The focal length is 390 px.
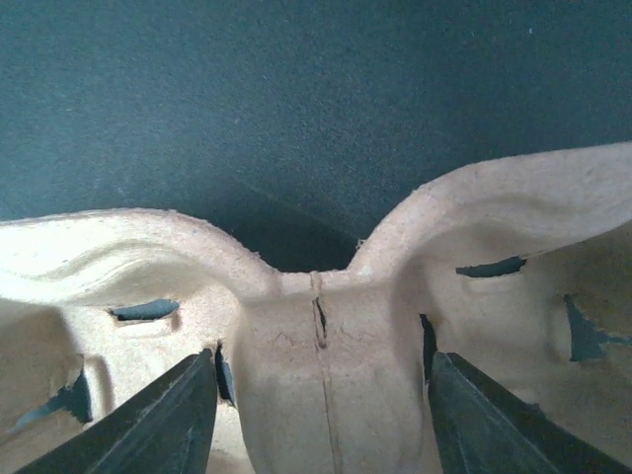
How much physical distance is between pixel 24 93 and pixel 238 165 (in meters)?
0.068

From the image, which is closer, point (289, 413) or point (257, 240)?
point (289, 413)

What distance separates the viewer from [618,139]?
0.382 ft

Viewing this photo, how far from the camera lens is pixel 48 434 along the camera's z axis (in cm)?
10.9

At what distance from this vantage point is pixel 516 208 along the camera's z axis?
0.076 m

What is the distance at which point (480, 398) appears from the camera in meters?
0.067

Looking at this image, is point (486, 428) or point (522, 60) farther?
point (522, 60)

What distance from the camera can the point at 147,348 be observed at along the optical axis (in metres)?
0.117

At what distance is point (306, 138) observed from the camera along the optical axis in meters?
0.116

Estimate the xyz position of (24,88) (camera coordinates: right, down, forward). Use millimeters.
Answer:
(-86, -45, 114)

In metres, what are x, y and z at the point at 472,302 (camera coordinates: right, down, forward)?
(0.050, 0.020, 0.119)

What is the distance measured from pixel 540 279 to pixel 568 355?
2.6cm

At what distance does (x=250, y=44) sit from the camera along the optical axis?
0.114 meters

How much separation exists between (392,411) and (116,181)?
0.100 metres

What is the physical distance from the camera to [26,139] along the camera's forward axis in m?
0.115

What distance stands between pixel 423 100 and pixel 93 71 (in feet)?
0.324

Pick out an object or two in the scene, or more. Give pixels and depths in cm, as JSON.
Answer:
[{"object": "brown pulp carrier", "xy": [326, 336], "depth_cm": 8.0}]
